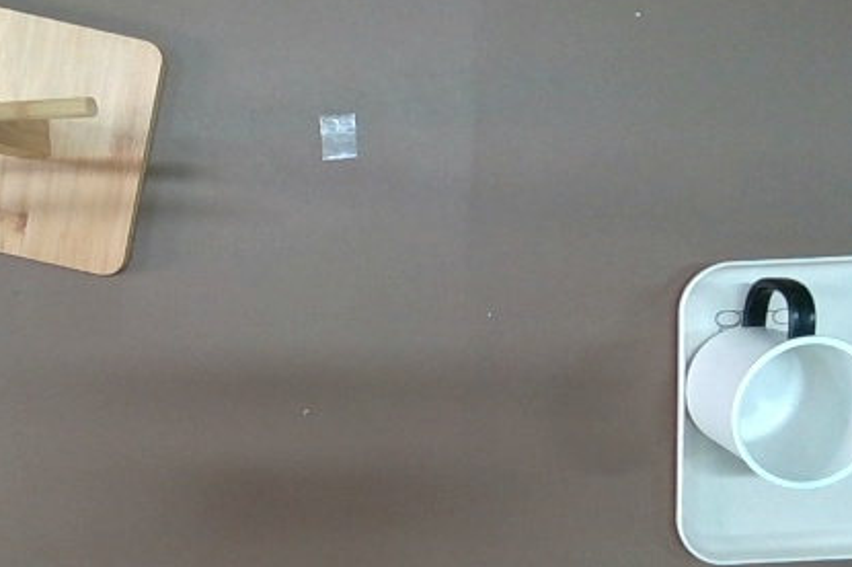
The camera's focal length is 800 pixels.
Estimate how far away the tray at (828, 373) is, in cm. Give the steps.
Real size ≈ 21.7 cm
Opposite edges: (828, 259), (828, 557)
Apparent size = 557 - 259 = 298 px
Distance = focal length × real size / apparent size = 800 × 21.7 / 298 = 58.3 cm
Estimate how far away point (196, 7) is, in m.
0.528
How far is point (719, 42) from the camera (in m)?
0.530
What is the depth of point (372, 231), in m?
0.547
